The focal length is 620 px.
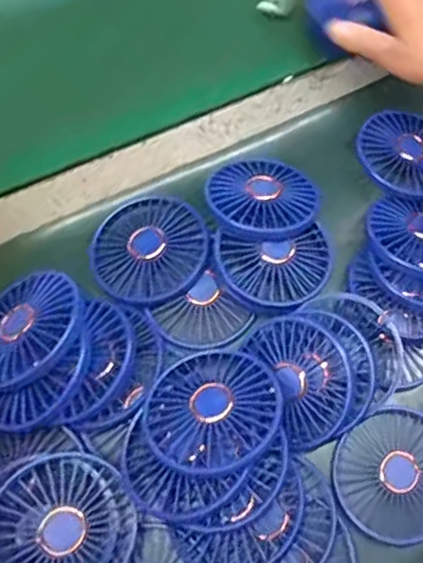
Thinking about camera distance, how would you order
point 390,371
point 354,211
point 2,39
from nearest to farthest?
point 390,371
point 354,211
point 2,39

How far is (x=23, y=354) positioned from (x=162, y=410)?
10.0cm

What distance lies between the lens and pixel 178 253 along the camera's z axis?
46.8 centimetres

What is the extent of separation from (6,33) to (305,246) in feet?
1.504

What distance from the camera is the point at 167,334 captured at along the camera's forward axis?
462 millimetres

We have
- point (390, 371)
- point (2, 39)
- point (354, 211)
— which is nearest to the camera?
point (390, 371)

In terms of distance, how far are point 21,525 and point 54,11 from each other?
1.779ft

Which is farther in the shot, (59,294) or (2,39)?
(2,39)

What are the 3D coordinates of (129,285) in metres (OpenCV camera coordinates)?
(-0.057, 0.002, 0.466)

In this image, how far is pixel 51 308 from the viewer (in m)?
0.447

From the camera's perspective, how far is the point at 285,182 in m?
0.481

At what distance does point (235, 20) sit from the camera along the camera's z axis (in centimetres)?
71.5

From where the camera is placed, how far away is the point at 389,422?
0.440 meters

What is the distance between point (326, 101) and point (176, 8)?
28.4cm

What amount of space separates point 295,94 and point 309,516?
0.333m

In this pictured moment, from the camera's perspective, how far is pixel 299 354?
1.415 feet

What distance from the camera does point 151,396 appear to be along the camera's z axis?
0.420 m

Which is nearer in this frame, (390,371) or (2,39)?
(390,371)

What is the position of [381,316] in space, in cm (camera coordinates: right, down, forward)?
(12.4, 2.5, 43.7)

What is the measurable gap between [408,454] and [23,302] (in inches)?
11.23

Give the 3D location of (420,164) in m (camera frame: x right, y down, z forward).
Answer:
(0.169, -0.095, 0.477)

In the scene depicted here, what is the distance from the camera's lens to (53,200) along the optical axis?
0.502m
